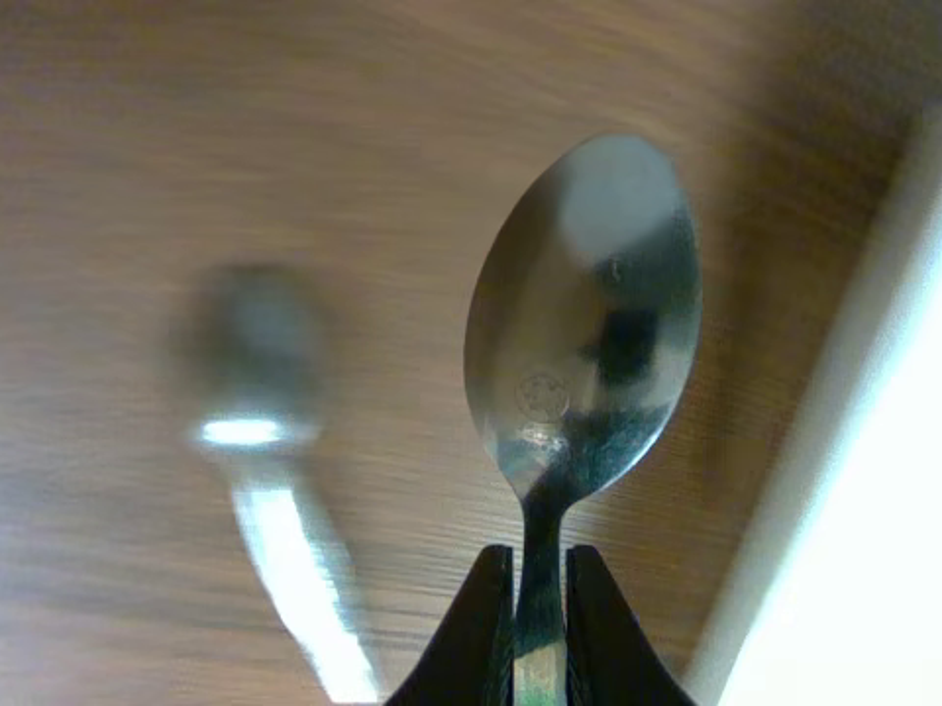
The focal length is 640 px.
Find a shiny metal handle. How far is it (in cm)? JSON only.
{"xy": [299, 555], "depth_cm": 17.5}
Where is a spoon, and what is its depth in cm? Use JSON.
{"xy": [256, 344], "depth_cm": 15.8}
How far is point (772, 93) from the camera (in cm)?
17.3
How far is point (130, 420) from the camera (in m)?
0.16
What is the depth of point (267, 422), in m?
0.16
